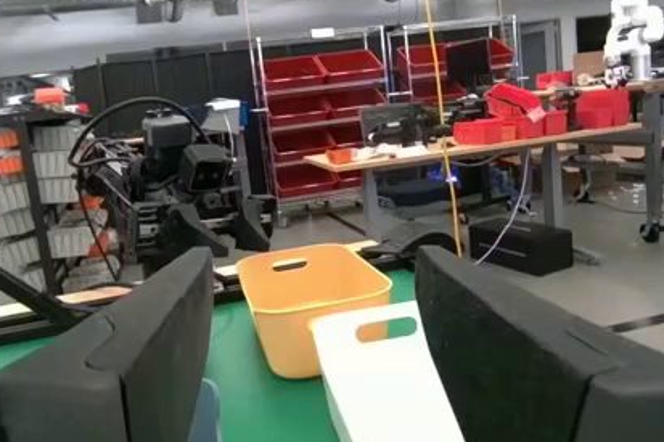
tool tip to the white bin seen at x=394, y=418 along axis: 210 mm
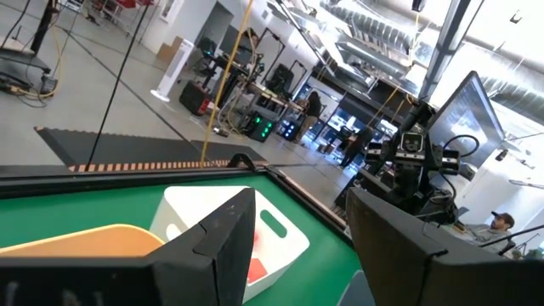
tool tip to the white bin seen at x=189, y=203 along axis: 208 mm
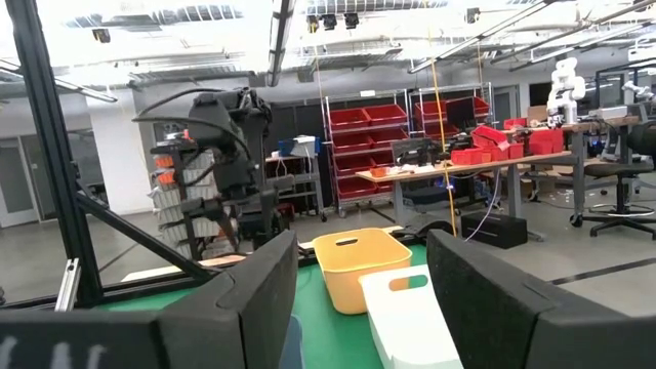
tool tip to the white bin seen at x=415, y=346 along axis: 203 mm
